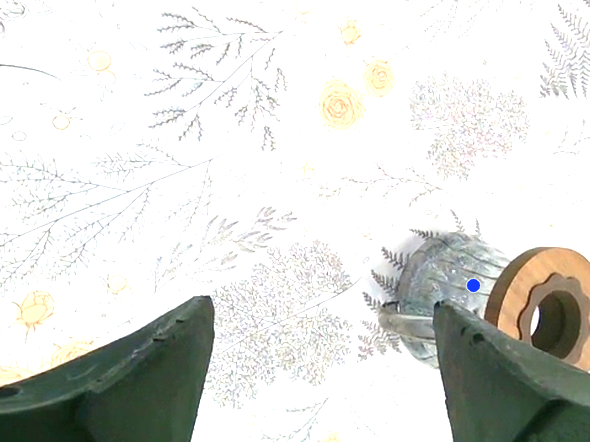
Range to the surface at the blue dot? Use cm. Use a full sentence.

The surface at the blue dot is at a depth of 30.5 cm.

